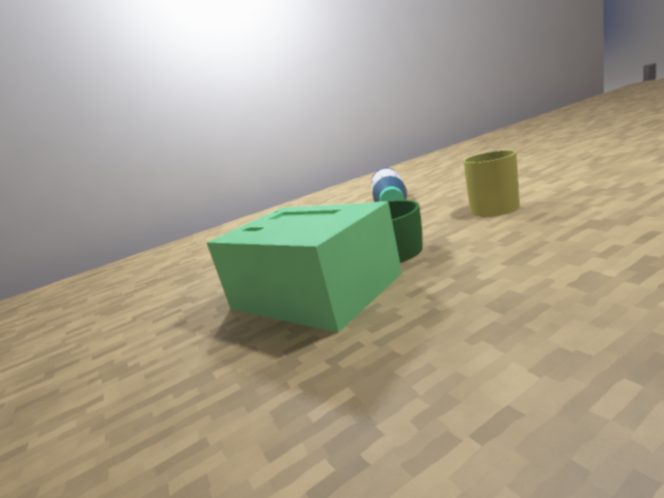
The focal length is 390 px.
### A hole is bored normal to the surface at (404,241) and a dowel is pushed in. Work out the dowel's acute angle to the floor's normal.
85°.

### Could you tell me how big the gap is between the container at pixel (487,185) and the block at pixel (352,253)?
14.5 cm.

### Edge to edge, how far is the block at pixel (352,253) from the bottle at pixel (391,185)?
13.8 cm.

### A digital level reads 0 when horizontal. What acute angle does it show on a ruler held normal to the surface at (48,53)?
0°.

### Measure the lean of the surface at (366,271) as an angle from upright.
0°.

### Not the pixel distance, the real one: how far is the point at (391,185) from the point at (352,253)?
24.4 cm.

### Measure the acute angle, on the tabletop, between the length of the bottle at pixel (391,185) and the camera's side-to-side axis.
86°.

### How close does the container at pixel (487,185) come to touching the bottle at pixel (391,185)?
7.7 cm.

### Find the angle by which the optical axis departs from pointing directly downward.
71°.

